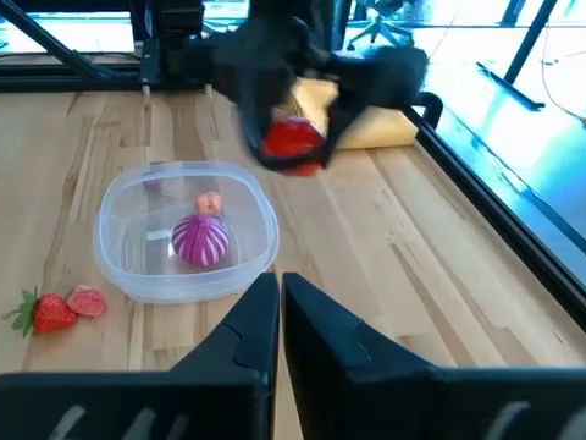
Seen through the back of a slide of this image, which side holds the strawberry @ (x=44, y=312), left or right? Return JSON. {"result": "right"}
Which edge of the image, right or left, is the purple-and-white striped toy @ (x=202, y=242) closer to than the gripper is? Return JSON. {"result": "left"}
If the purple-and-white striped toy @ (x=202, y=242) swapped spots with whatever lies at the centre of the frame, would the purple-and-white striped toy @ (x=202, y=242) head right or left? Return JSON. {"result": "right"}
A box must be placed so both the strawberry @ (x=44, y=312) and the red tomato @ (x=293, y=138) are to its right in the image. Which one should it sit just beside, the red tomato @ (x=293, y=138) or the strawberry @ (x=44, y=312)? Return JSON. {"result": "the strawberry"}
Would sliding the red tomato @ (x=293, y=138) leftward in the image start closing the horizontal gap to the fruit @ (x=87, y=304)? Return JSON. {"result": "yes"}
